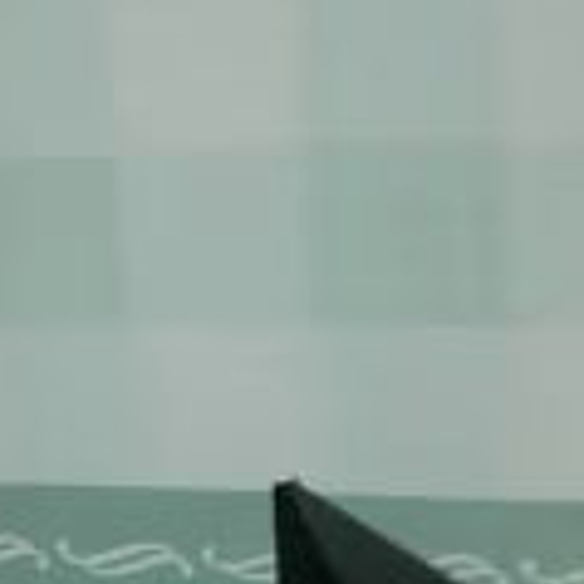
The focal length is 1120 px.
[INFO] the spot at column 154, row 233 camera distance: 9.6 inches.
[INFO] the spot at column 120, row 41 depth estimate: 9.2 inches.
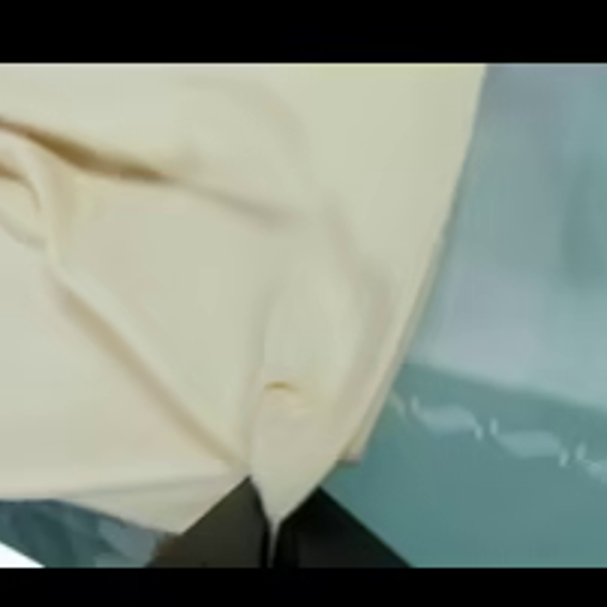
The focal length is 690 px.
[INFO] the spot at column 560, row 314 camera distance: 10.4 inches.
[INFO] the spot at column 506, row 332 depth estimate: 10.8 inches.
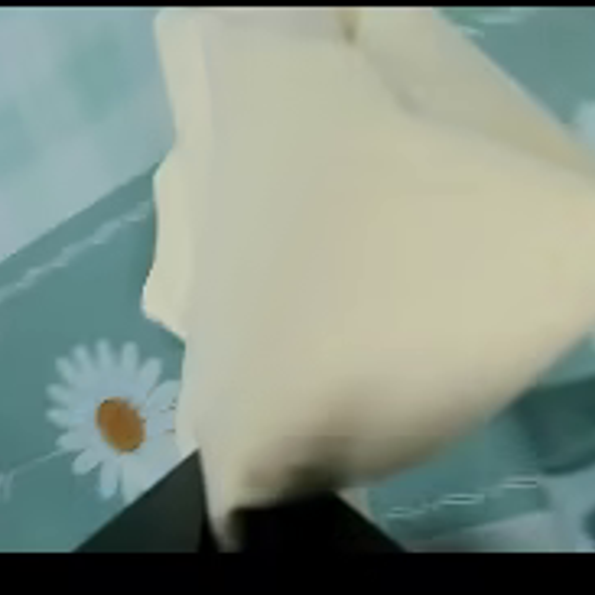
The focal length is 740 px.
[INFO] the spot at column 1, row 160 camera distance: 16.9 inches.
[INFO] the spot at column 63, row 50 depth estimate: 15.7 inches.
